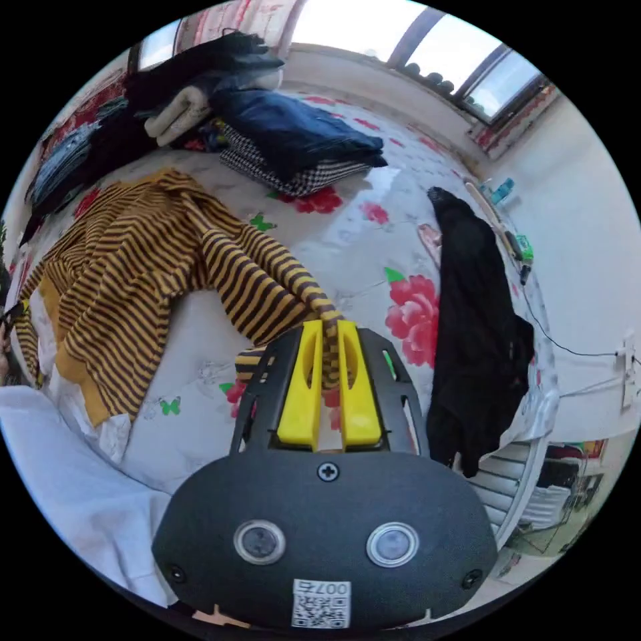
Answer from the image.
Estimate depth: point column 463, row 186.
[A] 53.9 in
[B] 99.7 in
[C] 29.2 in
Answer: [C] 29.2 in
Where along the depth axis is point column 408, row 289, counting from the camera?
[A] 15.8 in
[B] 8.2 in
[C] 30.5 in
[D] 58.8 in
Answer: [A] 15.8 in
Tell which is farther away: point column 461, row 376 or point column 159, row 384.
[A] point column 461, row 376
[B] point column 159, row 384
Answer: [A] point column 461, row 376
What's the depth of point column 463, row 212 in this frame?
[A] 9.8 in
[B] 19.9 in
Answer: [B] 19.9 in
Estimate, in the real 3D scene, the distance from point column 463, row 186 to point column 212, row 441.
[A] 108.2 in
[B] 61.0 in
Answer: [B] 61.0 in
depth from camera for point column 465, row 296
[A] 16.7 in
[B] 9.0 in
Answer: [A] 16.7 in
